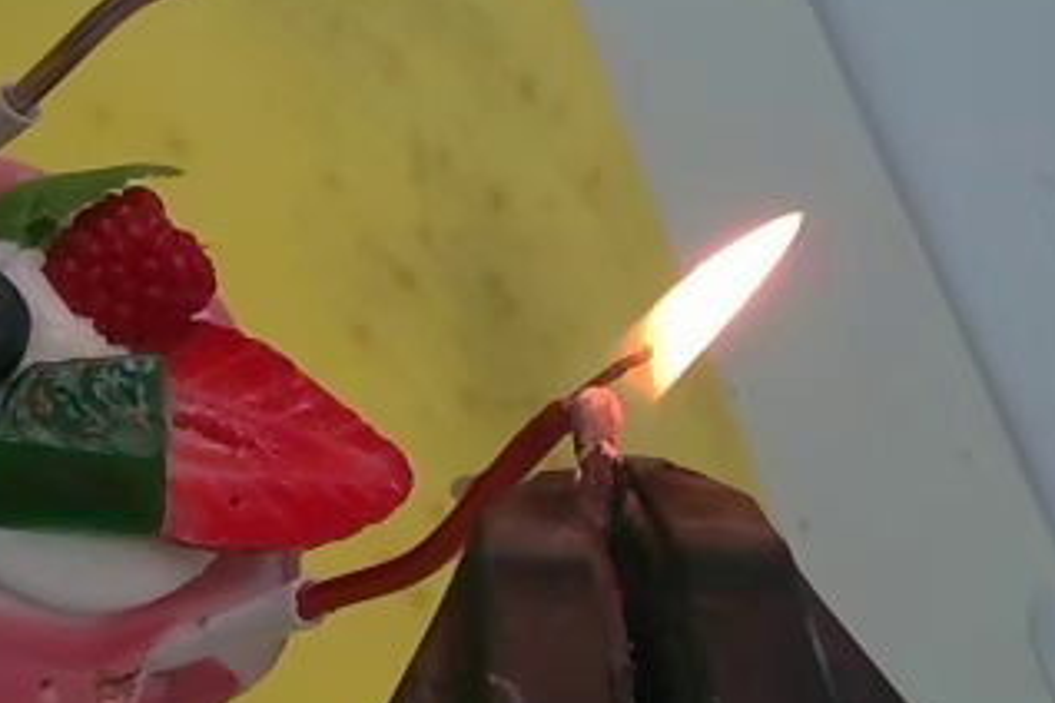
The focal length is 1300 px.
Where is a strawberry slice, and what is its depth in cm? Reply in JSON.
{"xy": [277, 469], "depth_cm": 13.7}
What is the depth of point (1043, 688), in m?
0.528
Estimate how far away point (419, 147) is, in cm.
35.6
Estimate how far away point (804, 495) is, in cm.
45.2
